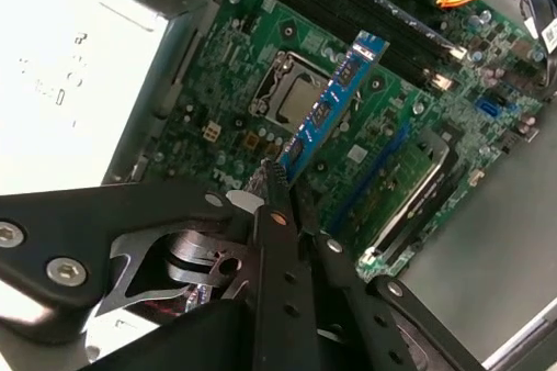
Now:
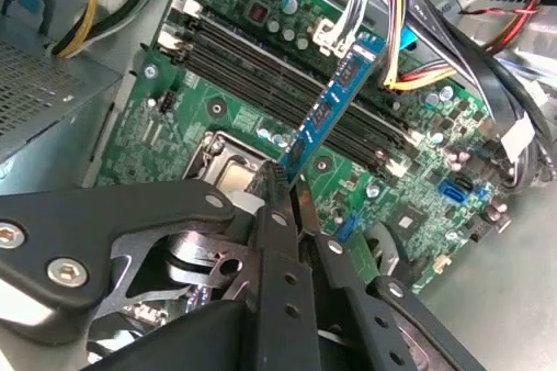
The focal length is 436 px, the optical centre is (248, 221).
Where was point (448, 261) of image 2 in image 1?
[482, 174]
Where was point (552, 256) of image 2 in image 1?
out of view
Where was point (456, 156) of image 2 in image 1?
[493, 72]
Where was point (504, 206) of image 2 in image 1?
[533, 120]
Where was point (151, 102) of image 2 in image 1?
[236, 22]
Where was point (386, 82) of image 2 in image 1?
[438, 1]
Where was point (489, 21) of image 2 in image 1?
out of view
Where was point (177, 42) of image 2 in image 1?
out of view
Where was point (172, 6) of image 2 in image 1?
out of view
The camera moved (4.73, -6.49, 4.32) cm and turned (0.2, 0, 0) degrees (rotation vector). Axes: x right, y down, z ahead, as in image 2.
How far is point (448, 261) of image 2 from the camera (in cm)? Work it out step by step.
In image 1: (482, 174)
Lens distortion: small
Corrected for the turn = (482, 174) rotated by (-0.2, 0, 0) degrees = (482, 176)
Disparity in y = 176 - 261 = -85 px
Pixels from centre = 176 - 221 = -45 px
Depth = (focal length * move down - pixels from centre * move ahead) / disparity = (436 * (-6.49) - (-45) * 4.32) / (-85) = (-2829.64 - (-194.4)) / (-85) = -2635.24 / (-85) = 31.0 cm
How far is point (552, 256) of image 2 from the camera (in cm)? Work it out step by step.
In image 1: out of view, so can't triangulate
Depth ~ 24.0 cm
